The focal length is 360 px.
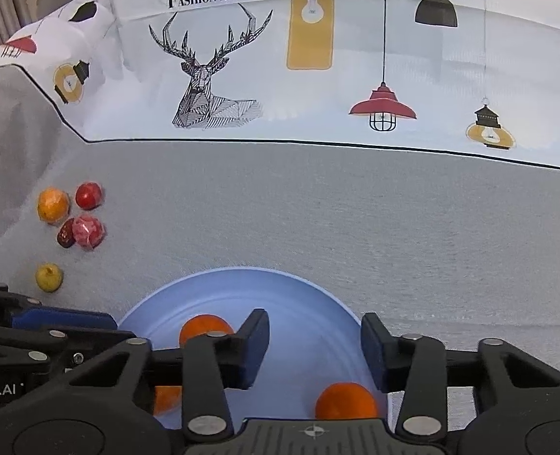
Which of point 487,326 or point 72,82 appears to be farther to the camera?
point 72,82

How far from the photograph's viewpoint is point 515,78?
1.241ft

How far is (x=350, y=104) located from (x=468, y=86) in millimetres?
160

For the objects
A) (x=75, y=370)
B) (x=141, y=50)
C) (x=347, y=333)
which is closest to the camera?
(x=75, y=370)

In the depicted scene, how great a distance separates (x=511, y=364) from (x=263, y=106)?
0.433 m

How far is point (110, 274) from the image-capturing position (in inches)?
12.05

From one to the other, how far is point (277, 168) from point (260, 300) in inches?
6.48

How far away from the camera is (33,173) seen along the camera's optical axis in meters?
0.399

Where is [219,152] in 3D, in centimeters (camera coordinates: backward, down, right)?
(-41.1, -8.6, -7.1)

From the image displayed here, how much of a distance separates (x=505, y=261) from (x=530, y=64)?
1.000 ft

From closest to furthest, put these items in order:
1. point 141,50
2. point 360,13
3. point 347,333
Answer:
point 347,333 < point 360,13 < point 141,50

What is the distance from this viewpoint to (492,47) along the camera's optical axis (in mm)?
376

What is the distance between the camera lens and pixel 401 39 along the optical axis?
1.338ft

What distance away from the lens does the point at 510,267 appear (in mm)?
262

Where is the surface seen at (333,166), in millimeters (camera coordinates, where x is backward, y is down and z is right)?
(-371, -63, 55)

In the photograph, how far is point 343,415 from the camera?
7.08 inches

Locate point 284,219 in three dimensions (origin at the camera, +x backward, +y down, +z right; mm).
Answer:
(-330, -8, 4)

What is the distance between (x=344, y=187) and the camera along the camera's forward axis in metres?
0.348

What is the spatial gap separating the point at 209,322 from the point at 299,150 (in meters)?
0.230

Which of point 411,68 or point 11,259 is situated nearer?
point 11,259

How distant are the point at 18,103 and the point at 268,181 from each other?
13.78 inches

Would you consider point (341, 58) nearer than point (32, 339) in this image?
No

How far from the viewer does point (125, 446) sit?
47 mm
